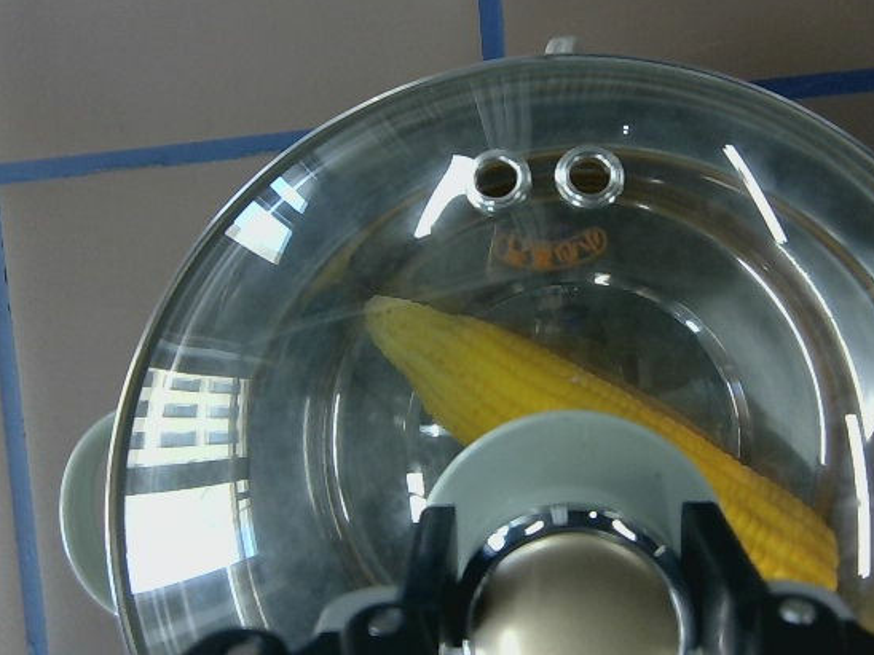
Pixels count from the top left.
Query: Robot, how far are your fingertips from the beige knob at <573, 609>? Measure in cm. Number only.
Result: 3
